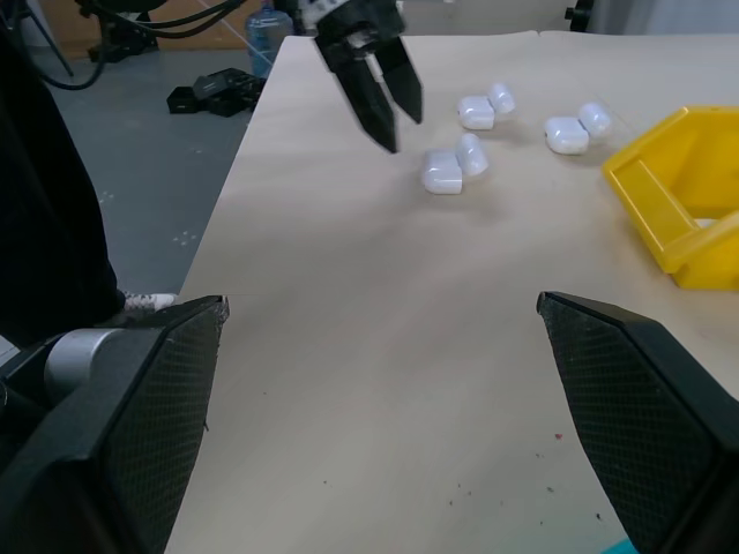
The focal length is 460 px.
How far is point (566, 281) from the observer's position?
29.4cm

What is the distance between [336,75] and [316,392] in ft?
0.695

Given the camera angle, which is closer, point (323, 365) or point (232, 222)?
point (323, 365)

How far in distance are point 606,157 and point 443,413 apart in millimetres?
321

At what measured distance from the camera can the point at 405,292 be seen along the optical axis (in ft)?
0.941

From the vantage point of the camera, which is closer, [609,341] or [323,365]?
[609,341]

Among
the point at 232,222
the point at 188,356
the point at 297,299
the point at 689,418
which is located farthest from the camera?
the point at 232,222

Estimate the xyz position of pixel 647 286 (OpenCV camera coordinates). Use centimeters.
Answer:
(18.2, 0.7, 29.0)

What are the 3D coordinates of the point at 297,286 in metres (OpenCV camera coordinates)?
(-0.043, 0.007, 0.293)

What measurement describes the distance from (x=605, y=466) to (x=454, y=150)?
1.159ft

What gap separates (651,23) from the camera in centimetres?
101.5

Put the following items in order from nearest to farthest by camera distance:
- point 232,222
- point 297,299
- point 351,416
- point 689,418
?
point 689,418 < point 351,416 < point 297,299 < point 232,222

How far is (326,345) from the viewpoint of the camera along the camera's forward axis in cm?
25.6

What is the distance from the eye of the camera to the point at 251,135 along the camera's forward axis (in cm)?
46.5

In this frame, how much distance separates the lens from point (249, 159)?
1.392ft

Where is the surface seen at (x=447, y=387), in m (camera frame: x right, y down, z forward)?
(0.043, 0.057, 0.235)

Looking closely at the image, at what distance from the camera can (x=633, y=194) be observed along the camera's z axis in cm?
31.6

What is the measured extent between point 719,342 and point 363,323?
0.667 feet

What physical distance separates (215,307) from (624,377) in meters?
0.076

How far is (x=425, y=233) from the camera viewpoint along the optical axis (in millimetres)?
333

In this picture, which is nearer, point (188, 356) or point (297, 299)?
point (188, 356)

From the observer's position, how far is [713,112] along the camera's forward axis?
312 mm

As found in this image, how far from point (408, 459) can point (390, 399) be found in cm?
3.2
